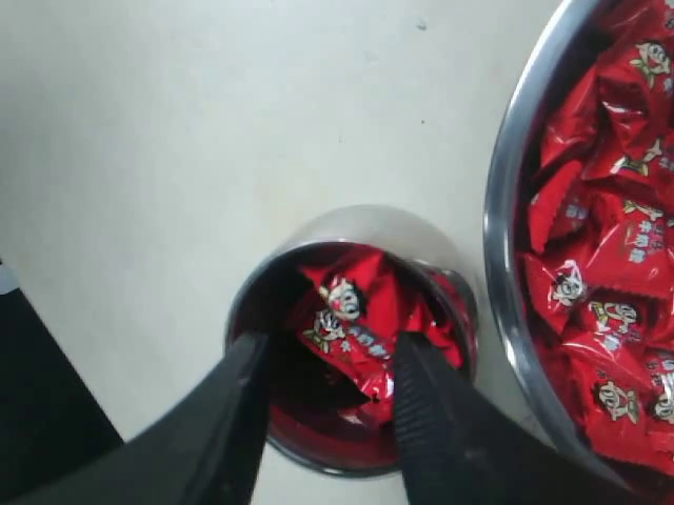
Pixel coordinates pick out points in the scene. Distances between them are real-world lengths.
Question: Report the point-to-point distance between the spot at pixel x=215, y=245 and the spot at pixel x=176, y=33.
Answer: The Euclidean distance from the spot at pixel x=215, y=245 to the spot at pixel x=176, y=33 measures 8.9 centimeters.

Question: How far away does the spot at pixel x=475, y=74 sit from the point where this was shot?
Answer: The camera's distance to the spot at pixel x=475, y=74 comes out to 19.2 centimeters.

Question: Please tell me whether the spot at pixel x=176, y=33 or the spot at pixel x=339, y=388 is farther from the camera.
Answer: In this photo, of the spot at pixel x=176, y=33 and the spot at pixel x=339, y=388, the more distant one is the spot at pixel x=176, y=33.

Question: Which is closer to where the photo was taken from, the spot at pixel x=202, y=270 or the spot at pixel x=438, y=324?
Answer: In the comparison between the spot at pixel x=202, y=270 and the spot at pixel x=438, y=324, the closer to the camera is the spot at pixel x=438, y=324.

